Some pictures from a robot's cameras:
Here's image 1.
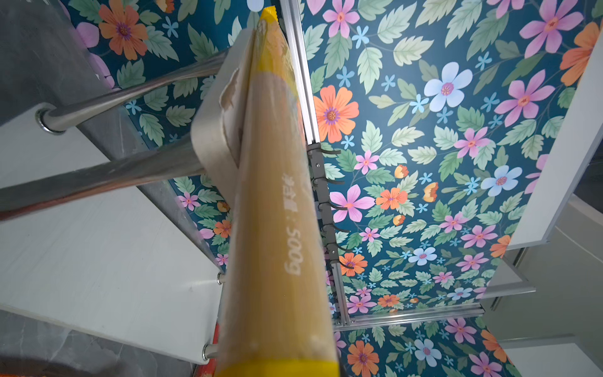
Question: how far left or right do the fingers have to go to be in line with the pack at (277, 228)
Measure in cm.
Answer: left by 0.3 centimetres

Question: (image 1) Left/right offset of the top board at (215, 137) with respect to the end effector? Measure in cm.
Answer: left by 3.1 centimetres

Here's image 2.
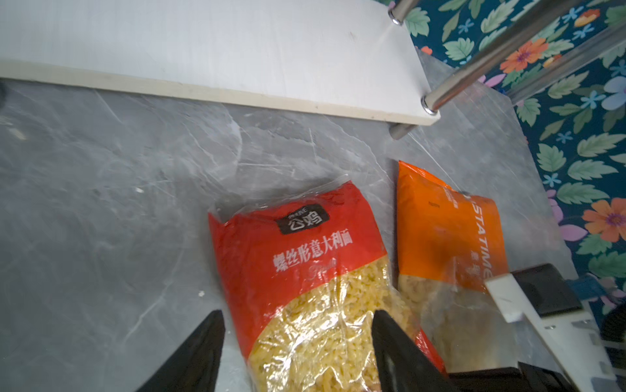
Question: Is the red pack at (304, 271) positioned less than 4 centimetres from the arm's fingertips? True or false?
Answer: false

